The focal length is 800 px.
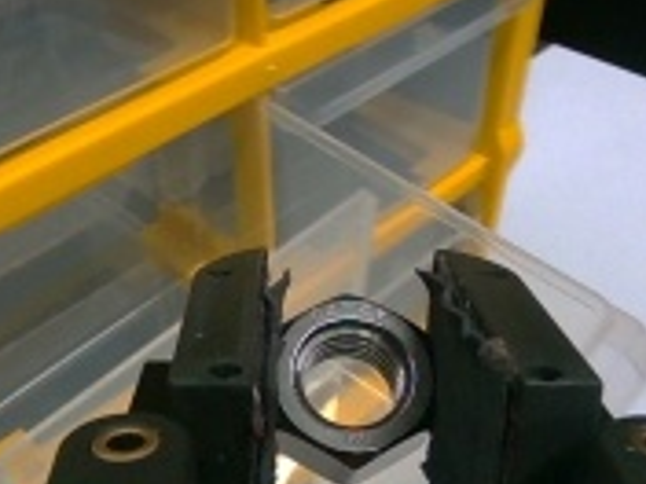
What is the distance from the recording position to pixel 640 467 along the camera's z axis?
68mm

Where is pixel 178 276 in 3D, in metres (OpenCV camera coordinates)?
(-0.051, 0.012, 0.273)

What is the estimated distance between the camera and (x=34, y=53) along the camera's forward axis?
6.69 inches

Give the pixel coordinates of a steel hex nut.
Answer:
[350, 379]

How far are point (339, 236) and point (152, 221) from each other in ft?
0.240

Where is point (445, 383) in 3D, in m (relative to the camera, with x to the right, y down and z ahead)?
(0.015, 0.017, 0.096)

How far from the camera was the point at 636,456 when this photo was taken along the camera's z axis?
0.070 metres

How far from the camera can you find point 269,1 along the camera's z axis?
21.4 cm

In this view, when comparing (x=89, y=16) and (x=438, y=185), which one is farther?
(x=438, y=185)

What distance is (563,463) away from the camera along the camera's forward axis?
0.077 m

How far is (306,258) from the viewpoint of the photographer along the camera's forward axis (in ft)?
0.644

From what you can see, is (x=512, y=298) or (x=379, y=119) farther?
(x=379, y=119)

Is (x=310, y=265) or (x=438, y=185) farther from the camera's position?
(x=438, y=185)

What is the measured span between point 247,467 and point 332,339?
0.127 feet

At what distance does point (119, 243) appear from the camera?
0.788ft

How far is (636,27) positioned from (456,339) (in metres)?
0.689

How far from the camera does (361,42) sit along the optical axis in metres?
0.235
